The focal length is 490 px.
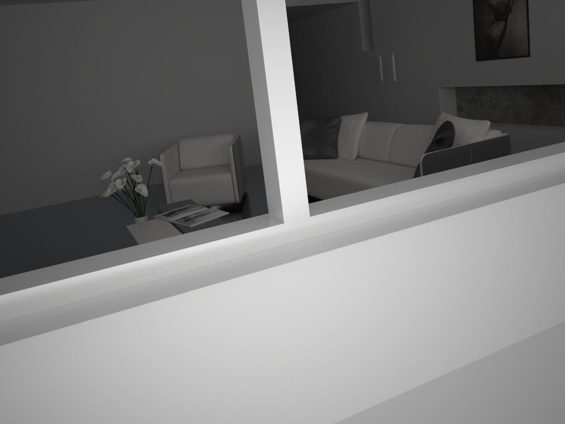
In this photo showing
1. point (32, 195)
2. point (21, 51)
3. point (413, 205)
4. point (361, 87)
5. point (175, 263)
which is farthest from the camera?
point (361, 87)

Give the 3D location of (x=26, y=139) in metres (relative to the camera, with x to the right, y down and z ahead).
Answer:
(-3.20, -0.90, 6.08)

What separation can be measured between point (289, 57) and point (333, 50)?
7.73 metres

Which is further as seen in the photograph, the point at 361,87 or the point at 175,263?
the point at 361,87

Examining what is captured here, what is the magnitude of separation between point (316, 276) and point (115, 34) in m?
5.56

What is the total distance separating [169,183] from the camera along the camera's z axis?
504 cm

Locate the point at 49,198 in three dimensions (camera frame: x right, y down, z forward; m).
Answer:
(-2.99, -0.17, 6.34)

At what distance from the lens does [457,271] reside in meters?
2.10

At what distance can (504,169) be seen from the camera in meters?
1.67

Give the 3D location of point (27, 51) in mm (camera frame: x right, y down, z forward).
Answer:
(-3134, -1960, 5857)

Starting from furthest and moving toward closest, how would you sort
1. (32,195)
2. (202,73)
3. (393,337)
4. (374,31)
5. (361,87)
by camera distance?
1. (361,87)
2. (374,31)
3. (202,73)
4. (32,195)
5. (393,337)

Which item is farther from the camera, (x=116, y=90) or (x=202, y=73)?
(x=202, y=73)

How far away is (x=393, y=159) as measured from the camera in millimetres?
4537

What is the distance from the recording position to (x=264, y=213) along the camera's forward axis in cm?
483

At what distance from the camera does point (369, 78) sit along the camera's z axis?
305 inches

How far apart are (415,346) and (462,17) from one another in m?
4.90

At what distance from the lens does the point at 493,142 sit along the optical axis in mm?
3626

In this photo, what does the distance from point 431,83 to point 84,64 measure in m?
4.56

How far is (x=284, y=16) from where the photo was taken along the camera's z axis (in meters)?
1.24

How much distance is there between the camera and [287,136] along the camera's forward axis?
132cm

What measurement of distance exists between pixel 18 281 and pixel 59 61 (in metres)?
5.69

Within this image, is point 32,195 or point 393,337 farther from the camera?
point 32,195

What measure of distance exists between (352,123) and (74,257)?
2911mm
